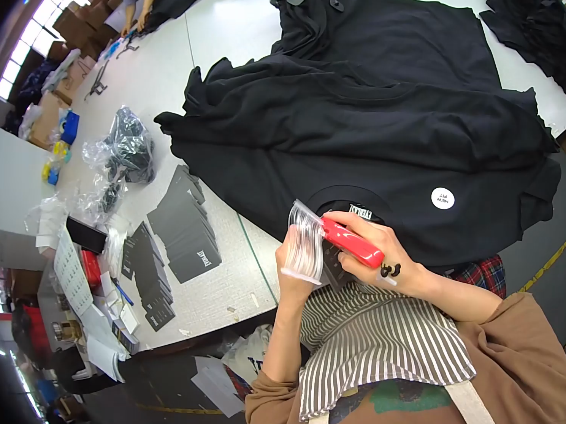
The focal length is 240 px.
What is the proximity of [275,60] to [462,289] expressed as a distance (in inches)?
19.58

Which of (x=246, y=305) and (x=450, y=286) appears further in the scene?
(x=246, y=305)

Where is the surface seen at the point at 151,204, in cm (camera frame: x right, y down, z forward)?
(-36.1, -2.0, 56.8)

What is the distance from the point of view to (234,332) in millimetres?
1282

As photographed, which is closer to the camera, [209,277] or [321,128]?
[321,128]

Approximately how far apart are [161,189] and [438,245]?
63.2cm

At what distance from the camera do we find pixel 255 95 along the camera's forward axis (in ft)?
1.19

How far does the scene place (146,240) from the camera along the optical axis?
0.53 metres

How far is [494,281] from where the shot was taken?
18.88 inches

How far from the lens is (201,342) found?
1316 mm

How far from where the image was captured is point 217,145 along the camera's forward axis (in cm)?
42.0

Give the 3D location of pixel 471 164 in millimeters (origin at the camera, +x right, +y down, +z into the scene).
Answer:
(310, -82, 291)

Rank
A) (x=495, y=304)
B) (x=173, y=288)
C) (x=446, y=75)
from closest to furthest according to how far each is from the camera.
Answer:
(x=495, y=304) < (x=446, y=75) < (x=173, y=288)

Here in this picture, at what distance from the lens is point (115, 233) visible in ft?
1.94

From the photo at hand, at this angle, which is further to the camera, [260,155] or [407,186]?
[260,155]

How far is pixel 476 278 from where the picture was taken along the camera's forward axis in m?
0.50

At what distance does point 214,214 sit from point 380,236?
0.35 meters

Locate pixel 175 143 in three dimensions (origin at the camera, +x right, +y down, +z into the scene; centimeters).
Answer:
(-23.3, -14.3, 44.9)

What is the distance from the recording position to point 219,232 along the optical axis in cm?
48.0

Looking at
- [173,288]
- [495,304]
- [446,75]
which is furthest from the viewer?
[173,288]

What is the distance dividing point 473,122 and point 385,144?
16.7cm

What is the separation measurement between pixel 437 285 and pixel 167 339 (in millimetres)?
612

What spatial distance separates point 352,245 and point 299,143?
0.659 ft
